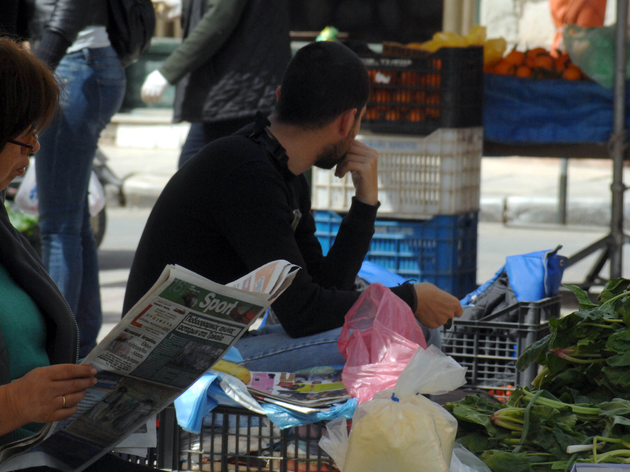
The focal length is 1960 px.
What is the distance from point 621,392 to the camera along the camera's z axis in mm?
4439

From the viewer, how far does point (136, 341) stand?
331 centimetres

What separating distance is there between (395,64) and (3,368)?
613cm

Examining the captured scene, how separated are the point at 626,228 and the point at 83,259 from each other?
9.38 metres

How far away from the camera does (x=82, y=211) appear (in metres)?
7.98

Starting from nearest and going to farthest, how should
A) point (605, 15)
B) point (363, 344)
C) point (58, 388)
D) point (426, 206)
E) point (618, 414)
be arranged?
point (58, 388), point (618, 414), point (363, 344), point (426, 206), point (605, 15)

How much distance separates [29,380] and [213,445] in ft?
4.33

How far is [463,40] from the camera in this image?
11.0 m

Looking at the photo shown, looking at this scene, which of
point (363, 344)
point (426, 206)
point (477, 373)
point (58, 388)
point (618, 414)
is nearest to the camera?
point (58, 388)

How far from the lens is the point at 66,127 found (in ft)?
25.3

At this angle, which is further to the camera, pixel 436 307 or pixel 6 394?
pixel 436 307

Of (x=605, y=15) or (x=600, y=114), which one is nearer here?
(x=600, y=114)

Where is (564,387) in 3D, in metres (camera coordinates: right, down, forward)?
(0.59, 0.36, 4.62)

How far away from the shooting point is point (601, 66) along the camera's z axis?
34.4 feet

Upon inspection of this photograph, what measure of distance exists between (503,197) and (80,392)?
567 inches

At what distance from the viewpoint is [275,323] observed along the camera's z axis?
21.0 ft

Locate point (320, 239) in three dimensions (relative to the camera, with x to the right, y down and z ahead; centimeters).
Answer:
(3, 2, 956)

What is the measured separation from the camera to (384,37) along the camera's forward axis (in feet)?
86.9

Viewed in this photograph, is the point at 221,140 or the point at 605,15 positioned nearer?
the point at 221,140

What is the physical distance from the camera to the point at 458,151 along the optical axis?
372 inches

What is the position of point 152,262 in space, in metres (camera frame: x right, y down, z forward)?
(-0.44, 0.07, 5.34)

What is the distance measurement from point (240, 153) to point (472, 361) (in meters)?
1.64

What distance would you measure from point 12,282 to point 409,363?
2.65ft
